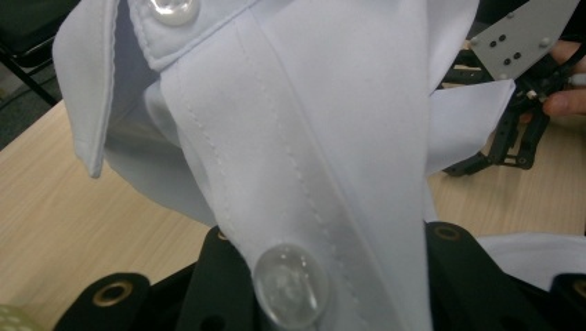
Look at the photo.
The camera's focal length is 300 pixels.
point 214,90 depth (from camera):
3 inches.
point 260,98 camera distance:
3 inches.
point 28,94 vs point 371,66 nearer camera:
Point 371,66.
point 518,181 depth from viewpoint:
13 inches.
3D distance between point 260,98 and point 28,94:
70 inches.
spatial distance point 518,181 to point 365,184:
13 inches.
